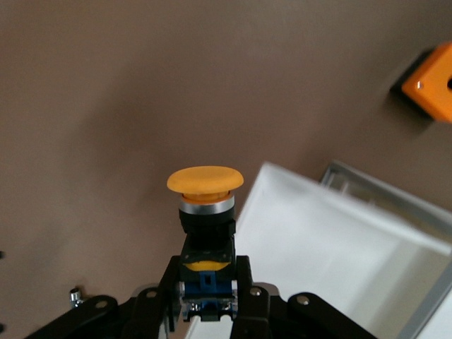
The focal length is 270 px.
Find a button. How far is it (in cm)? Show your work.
Position in the image: (205, 180)
Edges: (167, 183), (242, 183)
Size in the image = 242 - 167 = 75 px
Actual size ≈ 4.2 cm
Depth = focal length · actual size / size in the image = 270 · 4.2 / 75 = 15.1 cm
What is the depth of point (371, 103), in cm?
42.2
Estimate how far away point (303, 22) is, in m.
0.40
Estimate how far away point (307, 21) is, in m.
0.40
